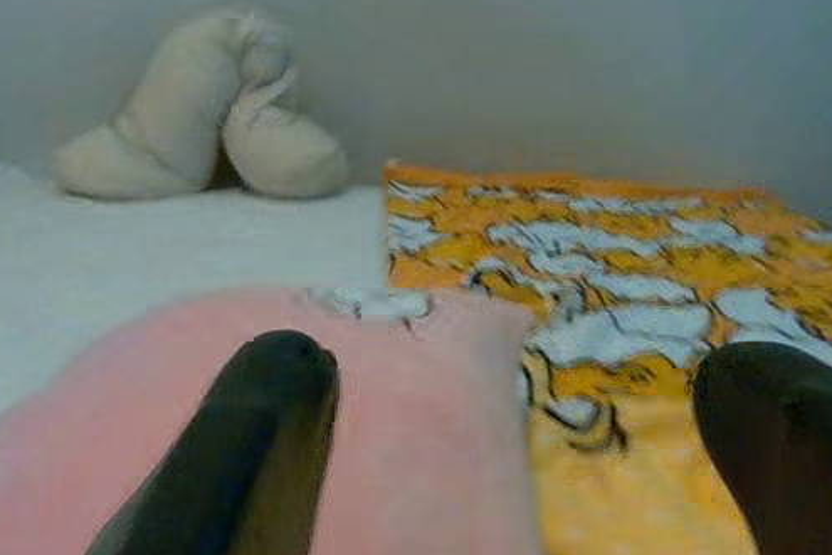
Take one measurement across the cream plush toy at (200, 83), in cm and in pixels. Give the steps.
Real size ~ 27.5 cm
Opposite edges: (199, 19), (202, 189)
Size in pixels = sqrt((202 - 199)**2 + (189 - 19)**2) = 170 px
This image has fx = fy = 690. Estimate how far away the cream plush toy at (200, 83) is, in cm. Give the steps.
Distance from the camera = focal length * real size / size in pixels = 690 * 27.5 / 170 = 111.6 cm
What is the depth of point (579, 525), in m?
0.348
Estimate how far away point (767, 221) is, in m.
1.149
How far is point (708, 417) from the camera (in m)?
0.104
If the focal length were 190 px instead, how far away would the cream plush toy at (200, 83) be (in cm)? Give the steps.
Distance from the camera = focal length * real size / size in pixels = 190 * 27.5 / 170 = 30.7 cm
